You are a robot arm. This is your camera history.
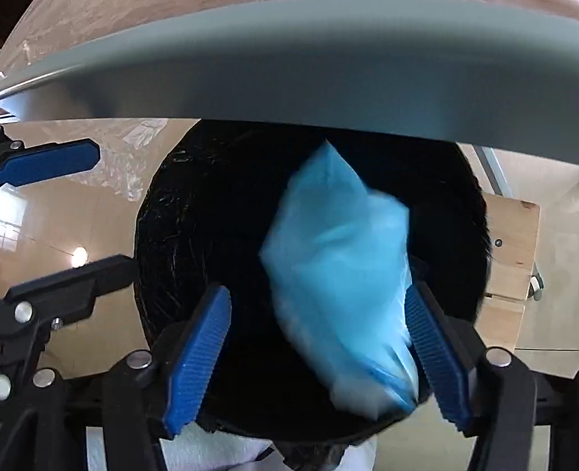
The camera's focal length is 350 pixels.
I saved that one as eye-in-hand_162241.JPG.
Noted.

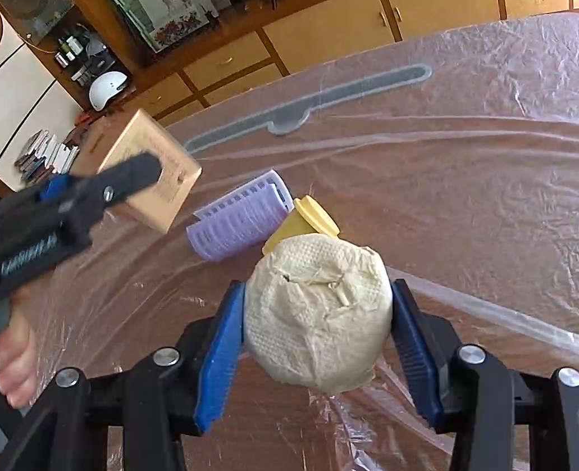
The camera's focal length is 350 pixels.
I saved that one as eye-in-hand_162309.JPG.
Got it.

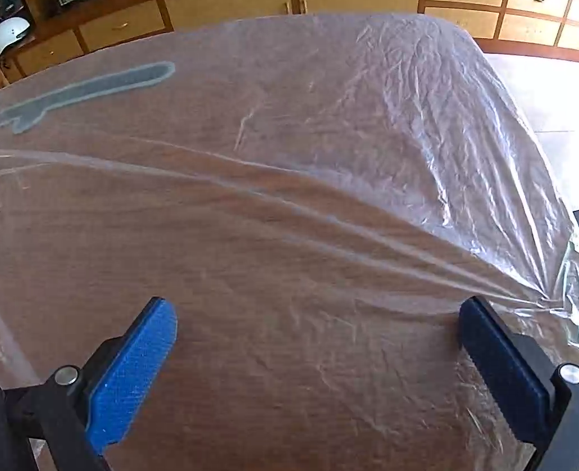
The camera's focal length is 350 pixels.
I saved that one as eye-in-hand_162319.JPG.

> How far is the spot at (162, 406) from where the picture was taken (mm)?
107 millimeters
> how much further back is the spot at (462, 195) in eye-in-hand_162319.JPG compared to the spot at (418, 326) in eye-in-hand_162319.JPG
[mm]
24 millimeters
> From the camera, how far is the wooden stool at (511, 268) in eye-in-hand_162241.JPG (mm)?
358 millimeters
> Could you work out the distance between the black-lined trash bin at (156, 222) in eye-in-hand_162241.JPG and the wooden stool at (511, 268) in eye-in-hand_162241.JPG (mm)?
387 millimeters
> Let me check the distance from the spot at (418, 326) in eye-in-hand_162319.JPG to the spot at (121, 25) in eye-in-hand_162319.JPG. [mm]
1722 millimeters
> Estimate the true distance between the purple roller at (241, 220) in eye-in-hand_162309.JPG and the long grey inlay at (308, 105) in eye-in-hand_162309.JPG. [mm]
149 millimeters
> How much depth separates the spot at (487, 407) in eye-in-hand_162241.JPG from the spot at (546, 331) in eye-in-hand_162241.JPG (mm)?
627 millimeters
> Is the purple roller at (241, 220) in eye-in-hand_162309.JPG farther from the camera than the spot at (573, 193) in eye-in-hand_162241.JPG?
nope
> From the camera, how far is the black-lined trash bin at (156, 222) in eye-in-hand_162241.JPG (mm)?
237 millimeters
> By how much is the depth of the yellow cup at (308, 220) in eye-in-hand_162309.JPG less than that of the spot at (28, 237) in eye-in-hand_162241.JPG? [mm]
1123 millimeters
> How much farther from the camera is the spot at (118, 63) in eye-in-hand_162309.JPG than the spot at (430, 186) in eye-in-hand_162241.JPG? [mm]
1561 millimeters
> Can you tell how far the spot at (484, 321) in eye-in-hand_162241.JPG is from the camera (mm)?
361 millimeters
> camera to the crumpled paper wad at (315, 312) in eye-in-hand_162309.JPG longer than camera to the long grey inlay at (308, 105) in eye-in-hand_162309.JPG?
nope
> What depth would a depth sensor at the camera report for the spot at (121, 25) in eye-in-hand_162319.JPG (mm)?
1250 millimeters
